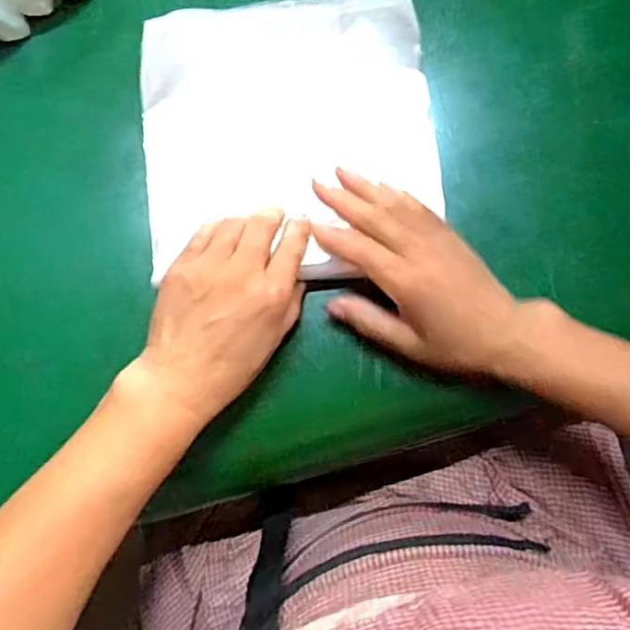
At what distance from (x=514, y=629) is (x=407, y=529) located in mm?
170

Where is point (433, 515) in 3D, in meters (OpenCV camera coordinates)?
(0.085, 0.138, 0.451)

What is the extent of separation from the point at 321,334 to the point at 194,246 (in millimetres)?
104

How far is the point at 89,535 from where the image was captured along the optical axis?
0.984 feet

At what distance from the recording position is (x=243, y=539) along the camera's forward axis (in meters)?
0.526

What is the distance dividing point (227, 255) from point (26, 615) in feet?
0.648

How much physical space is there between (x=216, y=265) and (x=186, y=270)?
17mm

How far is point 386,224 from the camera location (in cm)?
35.1

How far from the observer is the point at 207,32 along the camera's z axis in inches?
14.58

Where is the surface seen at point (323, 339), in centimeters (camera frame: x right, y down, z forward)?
(0.5, 1.2, 39.3)

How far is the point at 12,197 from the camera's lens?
0.547 metres

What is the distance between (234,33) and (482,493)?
0.396m

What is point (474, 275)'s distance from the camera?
0.352m

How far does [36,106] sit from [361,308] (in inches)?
13.10

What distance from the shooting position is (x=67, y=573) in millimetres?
297

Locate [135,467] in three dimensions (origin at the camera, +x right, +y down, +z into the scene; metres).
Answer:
(-0.092, 0.073, 0.310)

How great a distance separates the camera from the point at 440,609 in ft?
0.942

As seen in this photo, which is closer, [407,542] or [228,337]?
[228,337]

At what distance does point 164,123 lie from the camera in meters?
0.390
